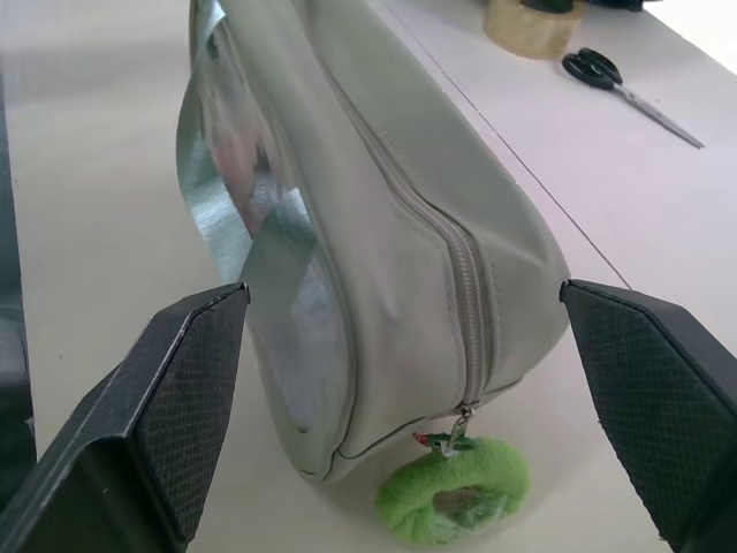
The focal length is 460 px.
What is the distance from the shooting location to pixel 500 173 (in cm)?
16.0

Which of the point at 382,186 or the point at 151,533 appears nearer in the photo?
the point at 151,533

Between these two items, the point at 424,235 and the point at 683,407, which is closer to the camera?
the point at 683,407

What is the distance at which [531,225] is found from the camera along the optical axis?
14.8 centimetres

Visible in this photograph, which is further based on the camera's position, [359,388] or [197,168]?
[197,168]

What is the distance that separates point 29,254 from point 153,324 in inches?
11.12

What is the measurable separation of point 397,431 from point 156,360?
10.5cm

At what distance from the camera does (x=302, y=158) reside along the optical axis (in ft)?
0.471

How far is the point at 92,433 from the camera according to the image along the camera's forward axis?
0.181 ft

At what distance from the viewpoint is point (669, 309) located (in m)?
0.074

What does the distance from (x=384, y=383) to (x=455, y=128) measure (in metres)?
0.098

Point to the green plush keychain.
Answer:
(451, 497)

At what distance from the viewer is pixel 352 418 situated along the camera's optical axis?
14.0cm

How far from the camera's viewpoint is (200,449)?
0.072 metres

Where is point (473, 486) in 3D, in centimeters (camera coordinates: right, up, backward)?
(5.3, -10.0, -21.4)

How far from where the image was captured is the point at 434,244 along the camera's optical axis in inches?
5.39

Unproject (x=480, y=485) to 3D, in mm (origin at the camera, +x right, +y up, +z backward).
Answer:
(56, -99, -213)

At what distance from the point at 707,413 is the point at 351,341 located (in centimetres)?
8.2
